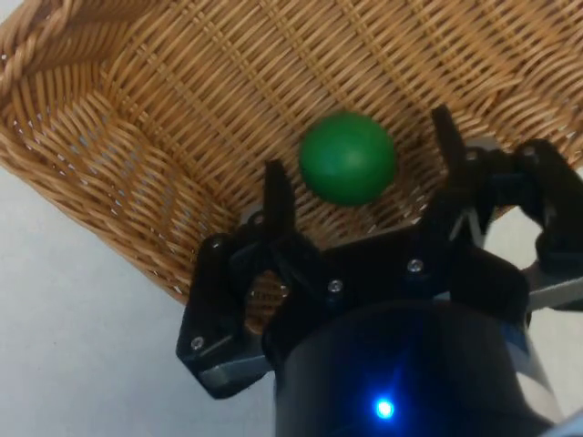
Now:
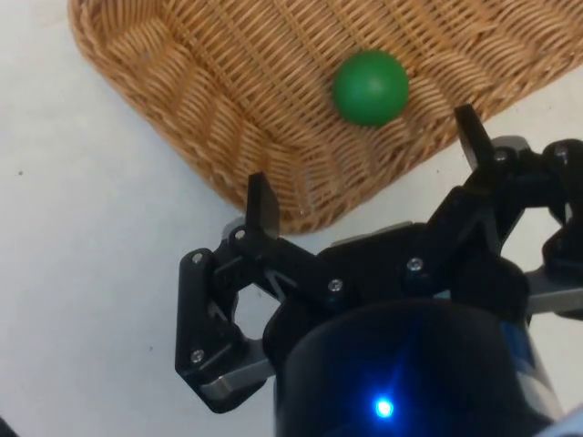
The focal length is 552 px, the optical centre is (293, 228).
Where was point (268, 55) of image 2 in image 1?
[236, 129]
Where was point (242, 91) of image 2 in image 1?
[209, 171]
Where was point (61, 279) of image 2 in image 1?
[12, 383]
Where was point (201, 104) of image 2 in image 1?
[157, 194]
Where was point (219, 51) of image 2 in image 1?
[176, 126]
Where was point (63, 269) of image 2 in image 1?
[13, 373]
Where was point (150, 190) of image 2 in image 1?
[108, 282]
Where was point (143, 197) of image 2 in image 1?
[99, 290]
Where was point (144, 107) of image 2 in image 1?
[80, 213]
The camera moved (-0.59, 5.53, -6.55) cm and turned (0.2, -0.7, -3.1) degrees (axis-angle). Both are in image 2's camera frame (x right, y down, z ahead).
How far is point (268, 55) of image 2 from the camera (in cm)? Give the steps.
Same point in image 1: (236, 129)
Lens distortion: small
Without the rotation = (236, 129) rotated by (-0.2, 0.7, 3.1) degrees = (248, 128)
Parallax in y = 128 - 55 = 73 px
Pixels from centre = 128 - 228 = -100 px
Depth = (focal length × move down - pixels from centre × move ahead) / parallax = (552 × 5.53 - (-100) × (-6.55)) / 73 = (3052.56 - 655) / 73 = 2397.56 / 73 = 32.8 cm
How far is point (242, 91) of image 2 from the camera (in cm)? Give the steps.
Same point in image 1: (209, 171)
Lens distortion: small
Without the rotation = (209, 171) rotated by (-0.2, 0.7, 3.1) degrees = (219, 169)
Parallax in y = 169 - 91 = 78 px
Pixels from centre = 169 - 228 = -59 px
Depth = (focal length × move down - pixels from centre × move ahead) / parallax = (552 × 5.53 - (-59) × (-6.55)) / 78 = (3052.56 - 386.45) / 78 = 2666.11 / 78 = 34.2 cm
